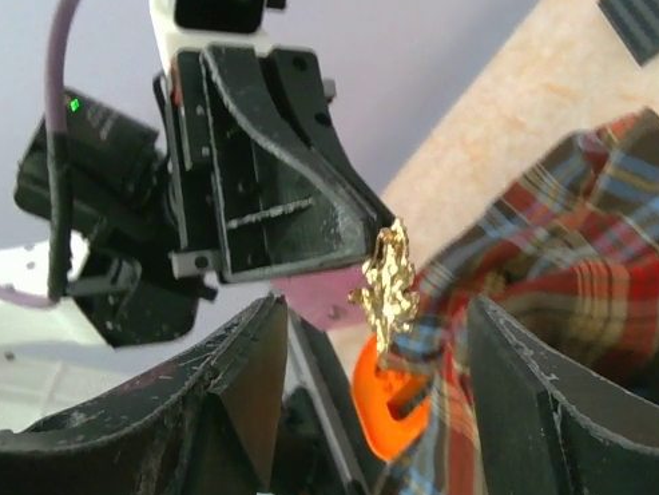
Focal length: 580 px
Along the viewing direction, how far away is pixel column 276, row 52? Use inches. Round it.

10 inches

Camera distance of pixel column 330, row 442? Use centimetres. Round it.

58 centimetres

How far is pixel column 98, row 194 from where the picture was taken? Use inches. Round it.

12 inches

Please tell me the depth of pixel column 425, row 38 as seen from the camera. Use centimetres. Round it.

75 centimetres

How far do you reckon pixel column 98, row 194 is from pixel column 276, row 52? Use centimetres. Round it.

12 centimetres

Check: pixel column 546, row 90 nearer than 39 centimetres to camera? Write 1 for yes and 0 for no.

0

